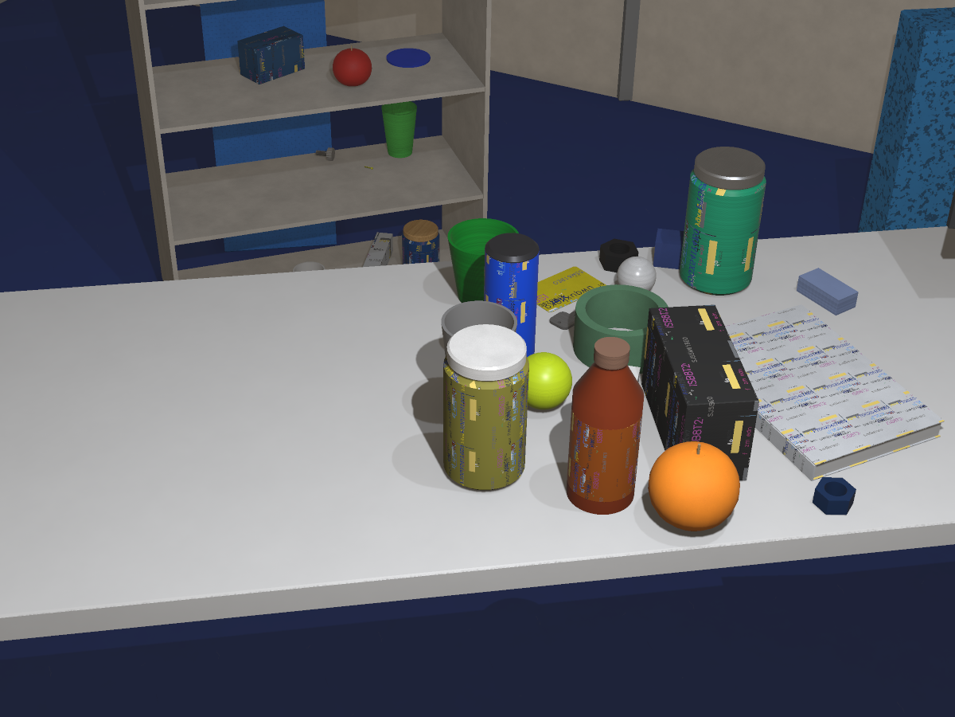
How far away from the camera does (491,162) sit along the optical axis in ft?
12.371

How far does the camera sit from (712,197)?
59.23 inches

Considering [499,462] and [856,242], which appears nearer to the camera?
[499,462]

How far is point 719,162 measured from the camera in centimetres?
151.7

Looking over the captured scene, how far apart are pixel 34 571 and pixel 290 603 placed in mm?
218

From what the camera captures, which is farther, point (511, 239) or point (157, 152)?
point (157, 152)

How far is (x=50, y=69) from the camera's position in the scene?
4209 mm

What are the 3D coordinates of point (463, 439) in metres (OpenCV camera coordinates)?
(-0.012, 0.071, 1.267)

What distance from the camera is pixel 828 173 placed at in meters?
3.750

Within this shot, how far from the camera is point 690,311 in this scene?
137.9 cm

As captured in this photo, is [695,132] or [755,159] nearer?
[755,159]

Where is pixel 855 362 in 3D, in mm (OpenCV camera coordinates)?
(380, 4, 1442)

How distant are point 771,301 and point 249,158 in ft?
6.304

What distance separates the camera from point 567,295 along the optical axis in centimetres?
156.9

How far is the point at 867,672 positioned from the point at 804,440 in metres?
1.141

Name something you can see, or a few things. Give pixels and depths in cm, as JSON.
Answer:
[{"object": "key", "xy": [563, 320], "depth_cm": 152.5}]

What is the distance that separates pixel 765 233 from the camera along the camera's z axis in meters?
3.493

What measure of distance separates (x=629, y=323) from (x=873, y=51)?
2.468 meters
